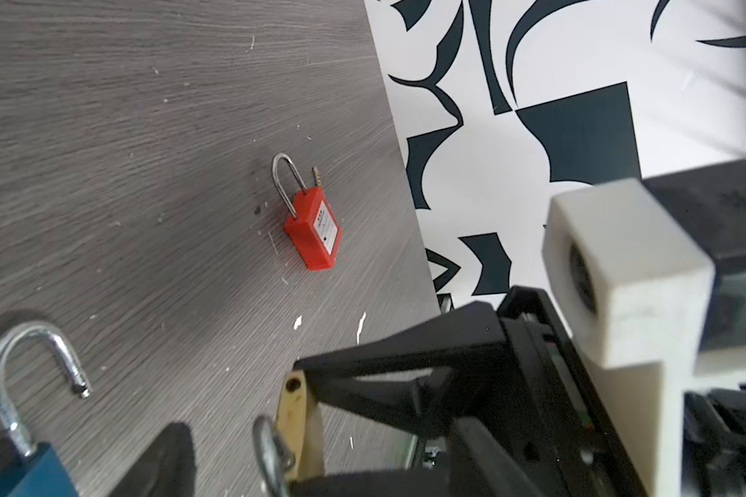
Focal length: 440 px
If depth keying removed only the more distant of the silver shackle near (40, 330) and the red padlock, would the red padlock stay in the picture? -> no
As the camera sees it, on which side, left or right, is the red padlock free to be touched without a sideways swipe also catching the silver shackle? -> right
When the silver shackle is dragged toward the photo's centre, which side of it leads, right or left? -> right
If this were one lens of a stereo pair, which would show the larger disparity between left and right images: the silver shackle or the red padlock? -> the silver shackle
